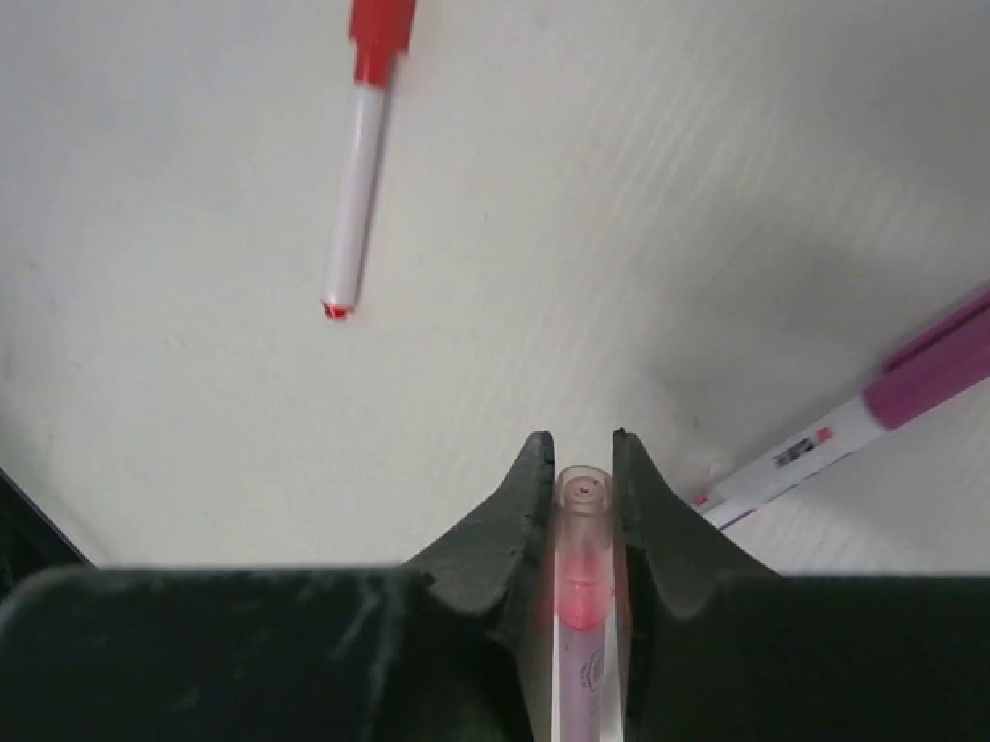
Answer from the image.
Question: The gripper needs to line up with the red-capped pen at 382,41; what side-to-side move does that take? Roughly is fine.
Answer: 2 inches left

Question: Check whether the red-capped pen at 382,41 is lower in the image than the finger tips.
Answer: no

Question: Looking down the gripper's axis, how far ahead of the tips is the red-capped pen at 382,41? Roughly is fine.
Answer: 4 inches

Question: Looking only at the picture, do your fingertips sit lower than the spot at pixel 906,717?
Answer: no

